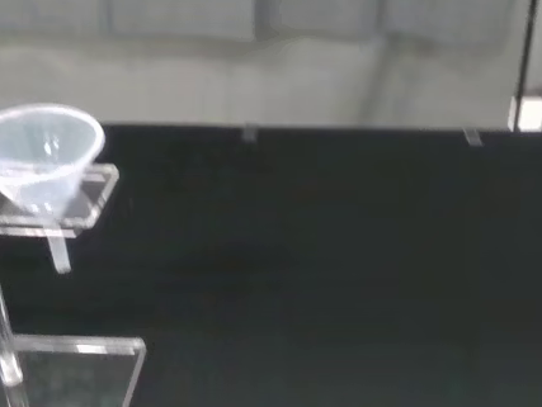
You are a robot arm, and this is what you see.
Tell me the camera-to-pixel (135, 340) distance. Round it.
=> 0.7 m
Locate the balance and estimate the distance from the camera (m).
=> I can't tell, because I don't see any balance.
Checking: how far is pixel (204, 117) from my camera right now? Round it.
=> 1.4 m
